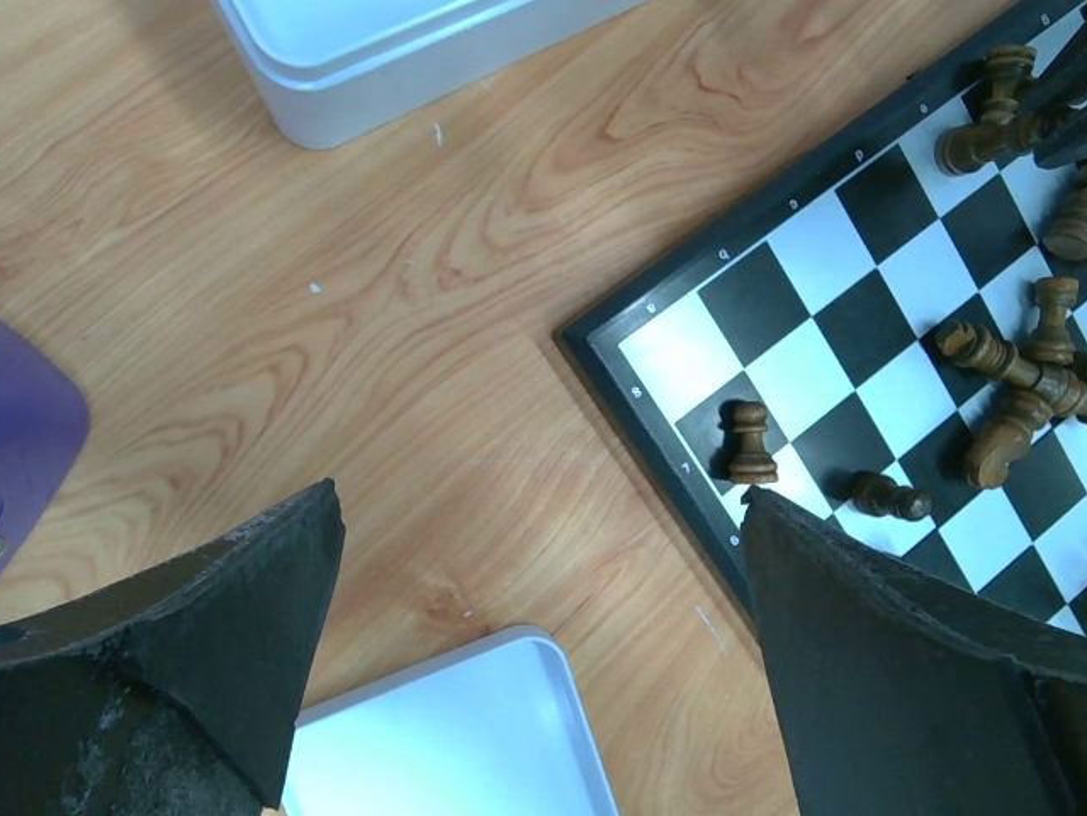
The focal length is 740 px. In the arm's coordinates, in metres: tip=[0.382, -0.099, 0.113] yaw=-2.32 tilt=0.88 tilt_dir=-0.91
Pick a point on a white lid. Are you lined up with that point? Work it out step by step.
White lid: at (316, 34)
Going straight down, the gripper lands at: (483, 458)
Gap right in the image ~ -0.048 m
Gap up in the image ~ 0.108 m
Image right, in the arm's axes = (cos(yaw), sin(yaw)) = (cos(-2.32), sin(-2.32)) = (-0.681, -0.732)
Image up, in the arm's axes = (-sin(yaw), cos(yaw)) = (0.732, -0.681)
Move = gap right * image right + gap up * image up = -0.048 * (-0.681, -0.732) + 0.108 * (0.732, -0.681) = (0.112, -0.038) m
Target = tip + move = (0.382, -0.099) + (0.112, -0.038) = (0.494, -0.137) m
Length of the move = sqrt(0.112**2 + (-0.038)**2) = 0.118 m
Lined up (within 0.02 m)? 0.118 >= 0.02, so no
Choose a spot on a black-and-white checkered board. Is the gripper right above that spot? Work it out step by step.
Black-and-white checkered board: at (787, 313)
Going straight down, the gripper lands at: (483, 458)
Gap right in the image ~ 0.103 m
Gap up in the image ~ 0.051 m
Image right, in the arm's axes = (cos(yaw), sin(yaw)) = (cos(-2.32), sin(-2.32)) = (-0.681, -0.732)
Image up, in the arm's axes = (-sin(yaw), cos(yaw)) = (0.732, -0.681)
Move = gap right * image right + gap up * image up = 0.103 * (-0.681, -0.732) + 0.051 * (0.732, -0.681) = (-0.033, -0.110) m
Target = tip + move = (0.382, -0.099) + (-0.033, -0.110) = (0.349, -0.209) m
Length of the move = sqrt((-0.033)**2 + (-0.110)**2) = 0.115 m
Lined up (within 0.02 m)? 0.115 >= 0.02, so no
